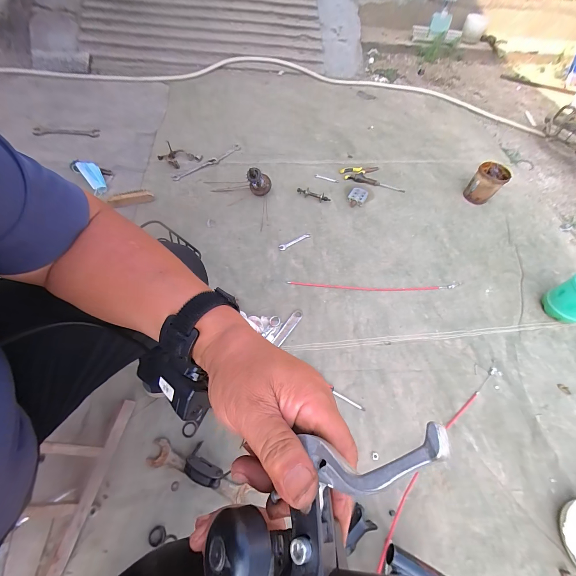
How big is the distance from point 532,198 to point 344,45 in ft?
3.93

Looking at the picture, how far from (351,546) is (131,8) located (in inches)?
108.69

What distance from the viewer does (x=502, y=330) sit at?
2.760ft

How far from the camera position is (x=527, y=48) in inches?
65.95

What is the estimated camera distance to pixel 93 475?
571 mm

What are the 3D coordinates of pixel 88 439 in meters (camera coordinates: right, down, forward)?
(-0.449, 0.340, 0.600)

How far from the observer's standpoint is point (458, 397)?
28.92 inches

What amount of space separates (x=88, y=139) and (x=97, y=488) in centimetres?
140.8

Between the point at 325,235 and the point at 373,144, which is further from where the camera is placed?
the point at 373,144

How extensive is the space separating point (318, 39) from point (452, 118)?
31.94 inches

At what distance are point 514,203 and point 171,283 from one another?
1.41 metres

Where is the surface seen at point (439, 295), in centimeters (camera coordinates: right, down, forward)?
(50.9, 2.4, 89.8)

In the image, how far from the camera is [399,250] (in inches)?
38.53

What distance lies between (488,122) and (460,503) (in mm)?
1654

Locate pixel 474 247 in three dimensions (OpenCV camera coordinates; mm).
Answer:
(697, -150, 993)

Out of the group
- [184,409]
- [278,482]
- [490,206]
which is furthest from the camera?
[490,206]

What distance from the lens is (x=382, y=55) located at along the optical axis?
5.057ft

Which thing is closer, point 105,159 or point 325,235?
point 325,235

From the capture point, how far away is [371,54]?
1536 mm

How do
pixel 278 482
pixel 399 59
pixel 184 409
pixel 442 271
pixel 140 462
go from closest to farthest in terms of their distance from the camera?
pixel 278 482, pixel 184 409, pixel 140 462, pixel 442 271, pixel 399 59

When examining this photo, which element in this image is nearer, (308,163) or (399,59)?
(308,163)

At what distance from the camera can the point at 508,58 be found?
64.18 inches

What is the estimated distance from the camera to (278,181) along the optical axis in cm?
111.7
